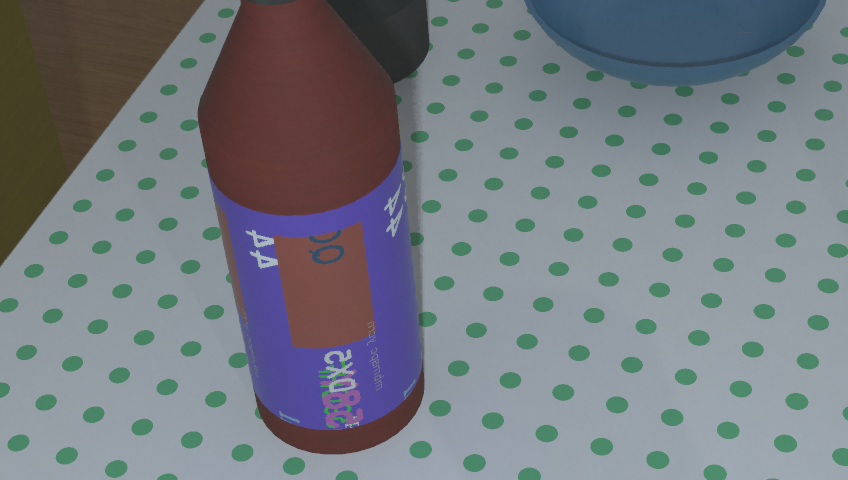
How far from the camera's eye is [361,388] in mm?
625

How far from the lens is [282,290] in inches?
23.11

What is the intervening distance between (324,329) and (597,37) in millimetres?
290

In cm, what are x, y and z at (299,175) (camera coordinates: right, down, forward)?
(-4.1, -2.1, 54.8)

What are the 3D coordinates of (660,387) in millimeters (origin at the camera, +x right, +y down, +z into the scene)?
(95, 59, 662)

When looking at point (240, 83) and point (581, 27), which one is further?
point (581, 27)

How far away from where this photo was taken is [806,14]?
791mm

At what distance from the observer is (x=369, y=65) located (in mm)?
558

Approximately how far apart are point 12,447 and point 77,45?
1406 mm

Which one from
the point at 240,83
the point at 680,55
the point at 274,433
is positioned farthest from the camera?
the point at 680,55

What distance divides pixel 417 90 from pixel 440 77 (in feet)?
0.05

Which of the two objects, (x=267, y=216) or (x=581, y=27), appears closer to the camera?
(x=267, y=216)

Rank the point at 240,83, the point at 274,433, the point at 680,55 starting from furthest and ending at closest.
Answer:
the point at 680,55 → the point at 274,433 → the point at 240,83

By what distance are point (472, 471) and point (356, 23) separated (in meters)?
0.25

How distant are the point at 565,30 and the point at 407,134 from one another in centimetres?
9.9

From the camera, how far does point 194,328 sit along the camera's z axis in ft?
2.31

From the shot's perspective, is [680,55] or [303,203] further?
[680,55]

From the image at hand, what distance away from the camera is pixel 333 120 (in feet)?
1.79

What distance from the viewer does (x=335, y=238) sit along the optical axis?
570mm

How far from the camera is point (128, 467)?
65.0cm

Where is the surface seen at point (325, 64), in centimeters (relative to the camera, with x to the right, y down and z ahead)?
(-3.2, -5.7, 54.0)

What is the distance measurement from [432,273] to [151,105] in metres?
0.19

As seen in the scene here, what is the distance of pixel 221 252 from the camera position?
2.415 feet
